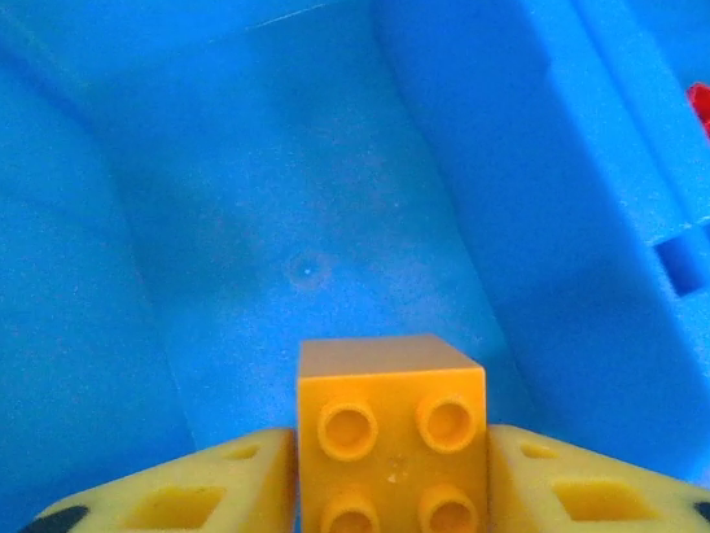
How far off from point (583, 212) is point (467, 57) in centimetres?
5.8

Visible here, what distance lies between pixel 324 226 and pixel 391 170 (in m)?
0.04

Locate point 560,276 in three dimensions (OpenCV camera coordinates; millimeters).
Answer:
(53, 3, 129)

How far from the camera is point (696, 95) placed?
0.19m

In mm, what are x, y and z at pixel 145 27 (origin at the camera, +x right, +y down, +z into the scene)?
(-83, -94, 203)

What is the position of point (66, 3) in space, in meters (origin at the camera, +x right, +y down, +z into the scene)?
(-0.101, -0.092, 0.181)

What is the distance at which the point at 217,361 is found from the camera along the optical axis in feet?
0.65

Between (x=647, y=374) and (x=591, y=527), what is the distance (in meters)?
0.06

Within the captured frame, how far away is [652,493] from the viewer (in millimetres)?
63

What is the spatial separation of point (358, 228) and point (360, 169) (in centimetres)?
2.5

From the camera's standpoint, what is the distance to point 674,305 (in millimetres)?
90

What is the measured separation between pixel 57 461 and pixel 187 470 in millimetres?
67

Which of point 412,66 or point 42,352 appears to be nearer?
point 42,352

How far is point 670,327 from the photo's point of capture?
92mm

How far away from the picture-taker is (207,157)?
214 mm

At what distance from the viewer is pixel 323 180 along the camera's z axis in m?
0.21

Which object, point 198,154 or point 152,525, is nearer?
point 152,525

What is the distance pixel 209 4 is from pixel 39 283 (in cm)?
12.7

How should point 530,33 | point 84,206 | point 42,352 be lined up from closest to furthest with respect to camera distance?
point 530,33, point 42,352, point 84,206

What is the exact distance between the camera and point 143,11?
0.639 feet

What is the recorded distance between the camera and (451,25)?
140mm

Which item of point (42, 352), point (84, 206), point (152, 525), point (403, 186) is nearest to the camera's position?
point (152, 525)
